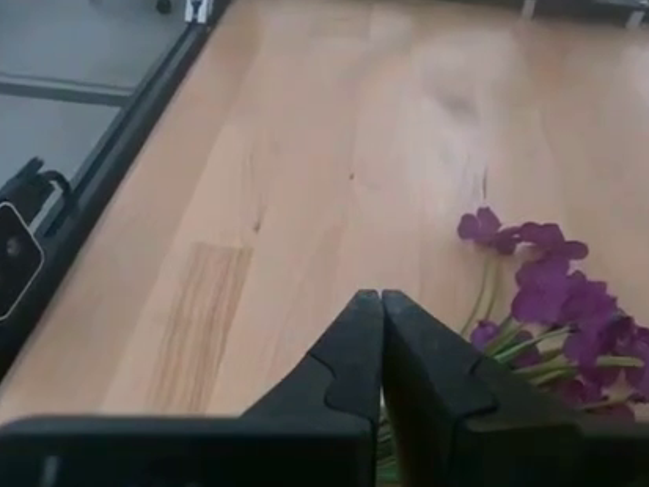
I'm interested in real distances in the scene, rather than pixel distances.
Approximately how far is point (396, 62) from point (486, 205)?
0.18 meters

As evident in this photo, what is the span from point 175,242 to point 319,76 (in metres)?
0.20

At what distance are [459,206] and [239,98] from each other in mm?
186

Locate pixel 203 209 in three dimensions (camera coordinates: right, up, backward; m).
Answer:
(-0.072, 0.020, -0.306)

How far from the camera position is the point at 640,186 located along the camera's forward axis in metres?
0.34

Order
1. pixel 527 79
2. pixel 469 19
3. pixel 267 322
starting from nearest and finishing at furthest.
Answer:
1. pixel 267 322
2. pixel 527 79
3. pixel 469 19

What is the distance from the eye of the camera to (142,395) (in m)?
0.23

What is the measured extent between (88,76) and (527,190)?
182.6 centimetres

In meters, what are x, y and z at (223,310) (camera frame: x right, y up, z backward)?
(-0.051, -0.034, -0.259)

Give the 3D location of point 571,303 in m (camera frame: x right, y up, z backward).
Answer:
(0.102, -0.025, -0.210)

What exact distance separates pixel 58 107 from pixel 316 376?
1.86 meters

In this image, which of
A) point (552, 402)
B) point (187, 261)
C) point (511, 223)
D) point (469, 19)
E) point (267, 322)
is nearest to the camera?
point (552, 402)

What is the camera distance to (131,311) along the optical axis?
0.26 meters

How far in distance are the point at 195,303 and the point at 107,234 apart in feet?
0.24

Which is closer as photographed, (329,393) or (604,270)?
(329,393)

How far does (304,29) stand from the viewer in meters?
0.47

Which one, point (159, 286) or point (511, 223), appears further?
point (511, 223)

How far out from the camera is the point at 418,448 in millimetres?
79

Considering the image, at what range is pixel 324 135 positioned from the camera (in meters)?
0.36

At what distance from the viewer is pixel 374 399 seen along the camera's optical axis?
0.209 feet

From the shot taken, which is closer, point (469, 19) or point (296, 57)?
point (296, 57)

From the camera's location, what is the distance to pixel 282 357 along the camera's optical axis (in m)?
0.24

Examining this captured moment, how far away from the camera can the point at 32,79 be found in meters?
1.76
